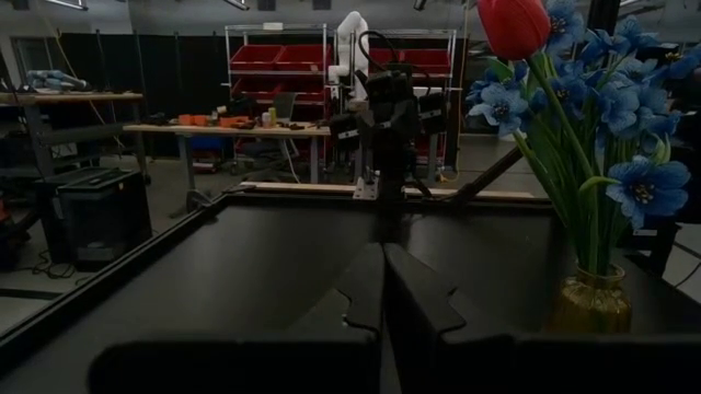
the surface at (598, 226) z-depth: 27.3 centimeters
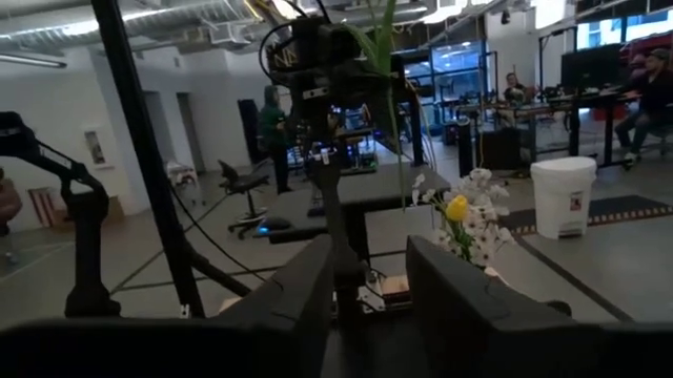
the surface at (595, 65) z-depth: 389.3 centimeters
